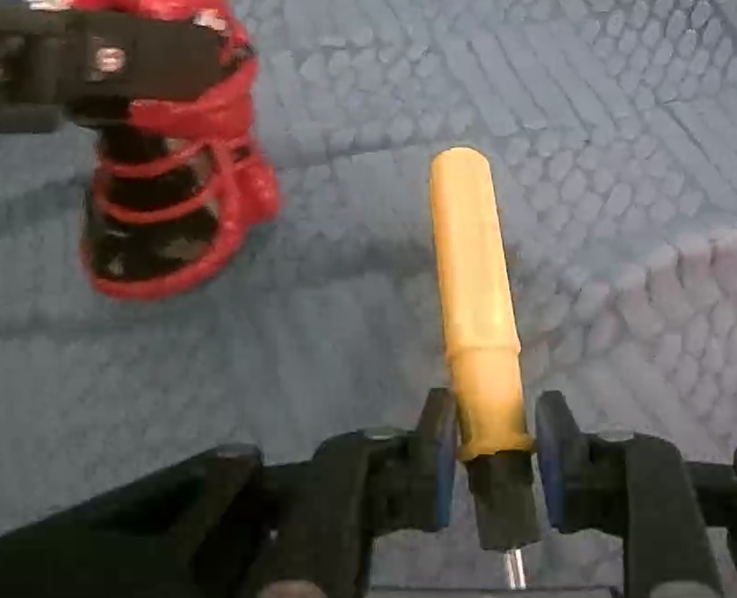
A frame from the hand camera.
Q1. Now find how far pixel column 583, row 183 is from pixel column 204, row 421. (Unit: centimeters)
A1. I'd say 16 centimeters.

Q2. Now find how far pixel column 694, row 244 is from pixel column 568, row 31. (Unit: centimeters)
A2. I'd say 11 centimeters.

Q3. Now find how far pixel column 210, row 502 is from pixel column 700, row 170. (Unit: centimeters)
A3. I'd say 22 centimeters.

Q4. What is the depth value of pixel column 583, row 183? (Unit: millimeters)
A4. 233 millimeters.

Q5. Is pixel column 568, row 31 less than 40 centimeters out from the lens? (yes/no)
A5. Yes.

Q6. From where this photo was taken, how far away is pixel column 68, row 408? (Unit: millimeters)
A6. The camera is 217 millimeters from pixel column 68, row 408.

